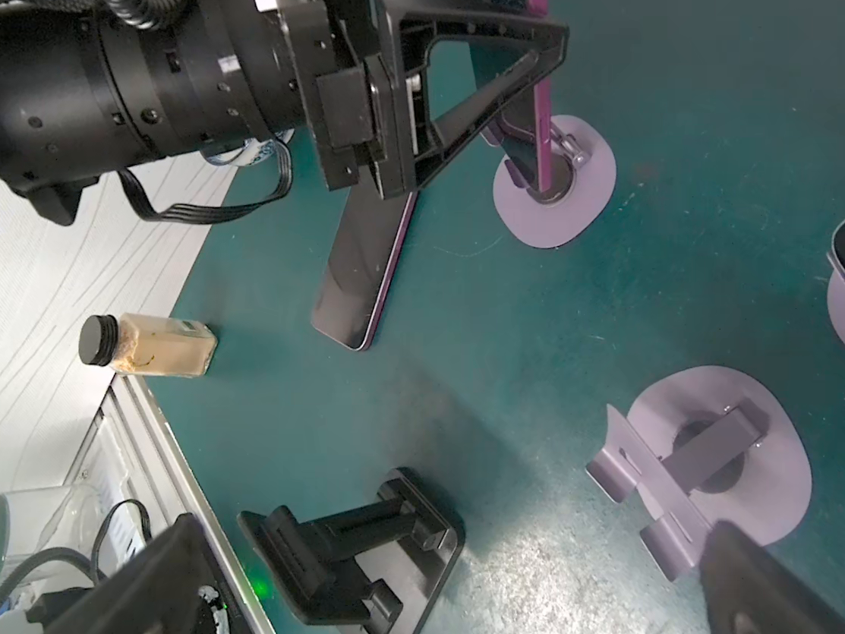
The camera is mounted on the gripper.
Looking at this frame, should the TCP go left to align with the lavender phone stand seen at (705, 446)?
a. Yes
b. No
Answer: b
The lavender phone stand seen at (705, 446): still ahead of the fingertips after they advance 20 centimetres in the direction they face?
a. Yes
b. No
Answer: b
